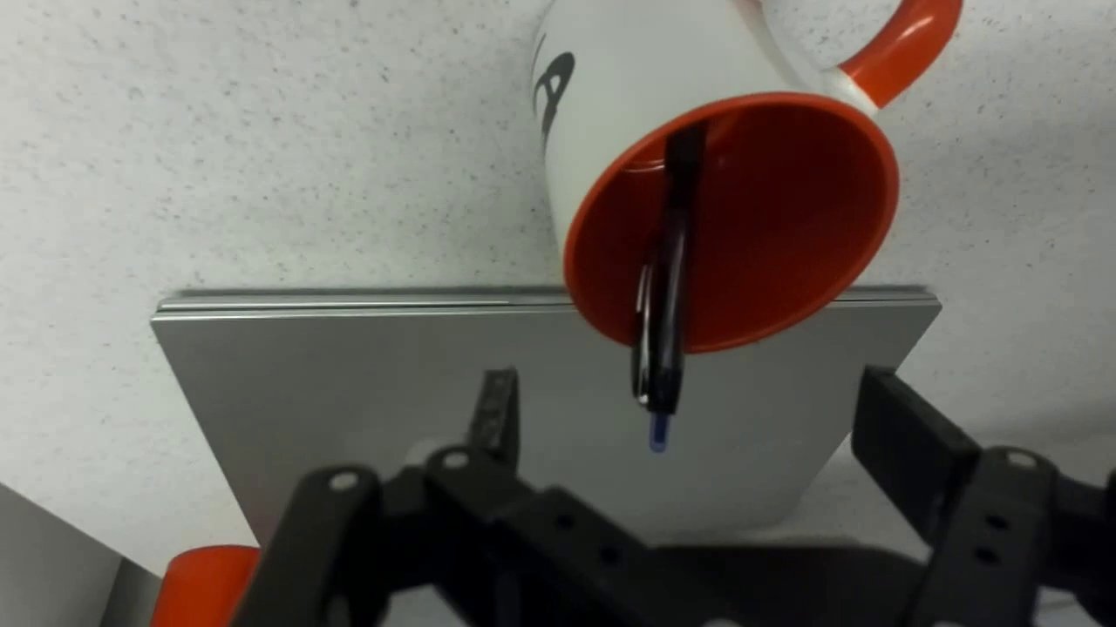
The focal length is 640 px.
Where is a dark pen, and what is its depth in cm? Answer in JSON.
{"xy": [669, 288], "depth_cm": 17.6}
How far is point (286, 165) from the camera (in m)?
0.235
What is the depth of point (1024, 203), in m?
0.294
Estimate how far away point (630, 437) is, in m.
0.365
